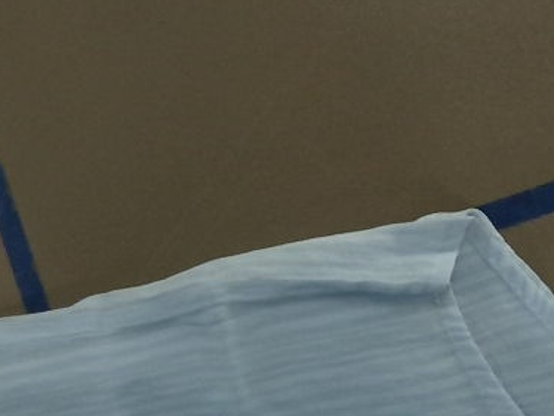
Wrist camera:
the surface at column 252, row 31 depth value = 0.24 meters
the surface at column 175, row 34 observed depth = 0.25 meters
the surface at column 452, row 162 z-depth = 0.22 meters
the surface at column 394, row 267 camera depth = 0.22 meters
